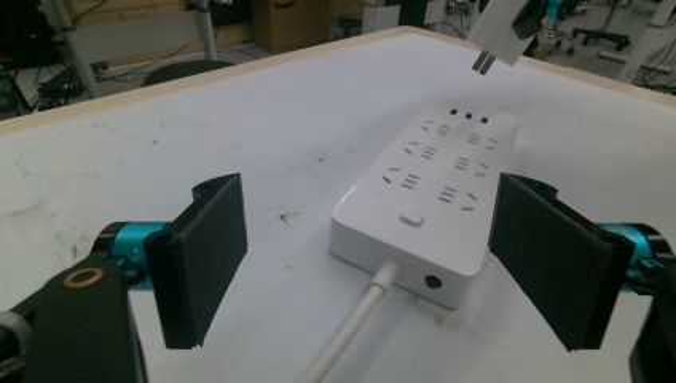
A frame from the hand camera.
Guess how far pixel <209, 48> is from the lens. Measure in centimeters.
197.7

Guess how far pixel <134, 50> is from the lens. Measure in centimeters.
172.6

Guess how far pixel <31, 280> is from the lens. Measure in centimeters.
18.8

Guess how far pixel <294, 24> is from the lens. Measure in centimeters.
302.4

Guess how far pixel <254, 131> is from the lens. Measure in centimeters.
33.2

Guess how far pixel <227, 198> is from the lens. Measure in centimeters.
9.1

